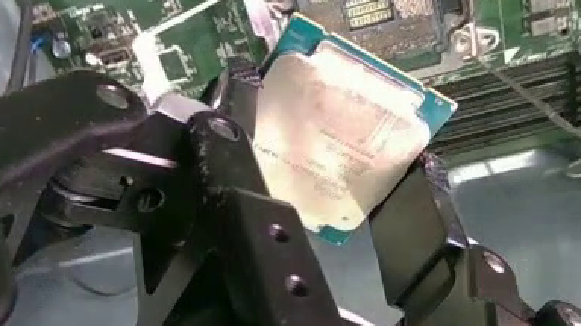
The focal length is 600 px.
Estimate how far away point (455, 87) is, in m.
0.273
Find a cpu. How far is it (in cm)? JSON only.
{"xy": [340, 140], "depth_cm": 14.4}
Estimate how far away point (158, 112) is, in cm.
11.6
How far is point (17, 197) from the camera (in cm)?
8.0
